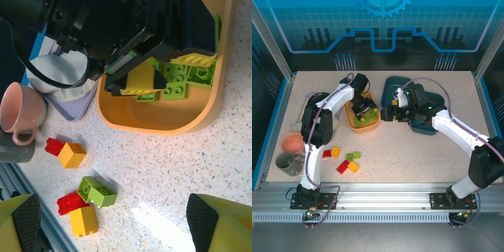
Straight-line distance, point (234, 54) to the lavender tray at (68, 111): 31.4 cm.
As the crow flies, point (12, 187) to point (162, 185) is 45.9 cm.
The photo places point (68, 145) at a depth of 37.3 cm.
